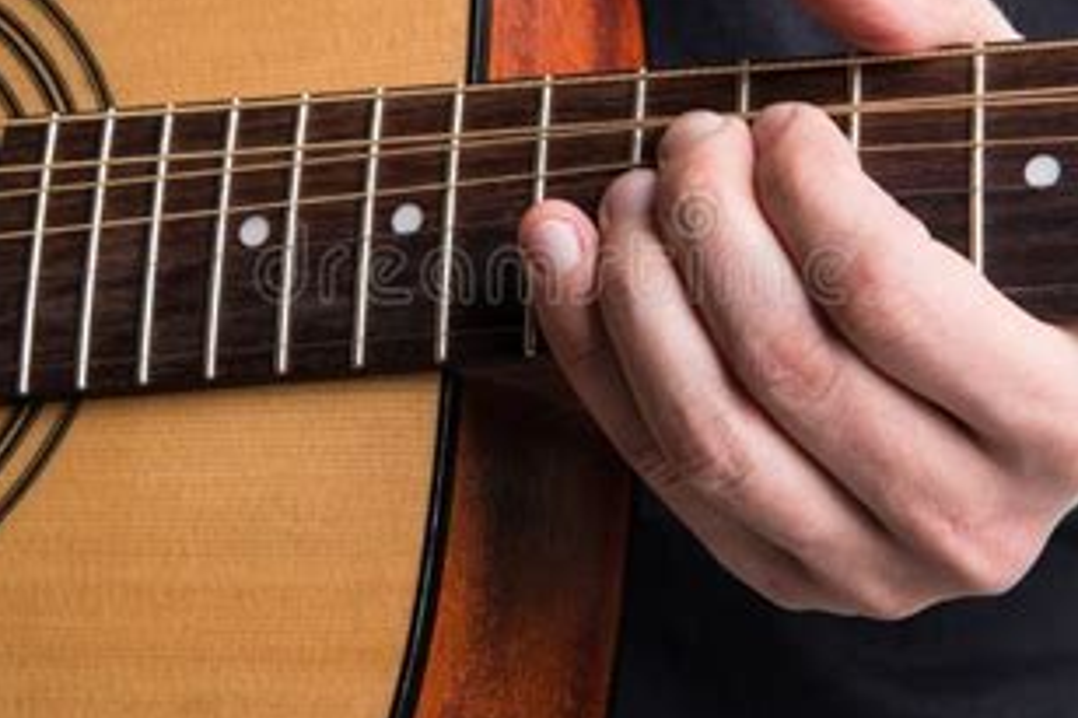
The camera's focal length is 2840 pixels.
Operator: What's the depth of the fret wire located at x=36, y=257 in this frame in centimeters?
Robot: 57.2 centimeters
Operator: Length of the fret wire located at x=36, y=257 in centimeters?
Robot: 5.6 centimeters
